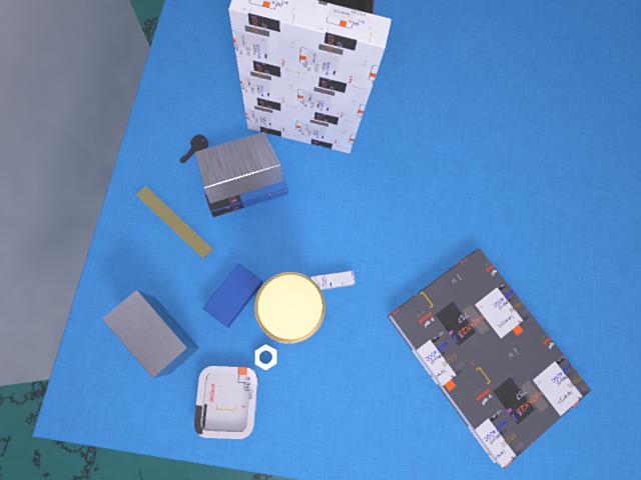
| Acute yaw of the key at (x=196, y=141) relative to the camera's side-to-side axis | 51° |
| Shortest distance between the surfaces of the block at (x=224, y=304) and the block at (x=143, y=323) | 3 centimeters |
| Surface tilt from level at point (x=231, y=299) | 0° |
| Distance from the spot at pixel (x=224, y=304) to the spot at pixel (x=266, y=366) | 9 centimeters |
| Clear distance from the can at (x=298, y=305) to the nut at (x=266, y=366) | 1 centimeter |
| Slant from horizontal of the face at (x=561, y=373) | 0° |
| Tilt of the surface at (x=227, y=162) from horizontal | 32° |
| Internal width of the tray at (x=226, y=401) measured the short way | 5 centimeters |
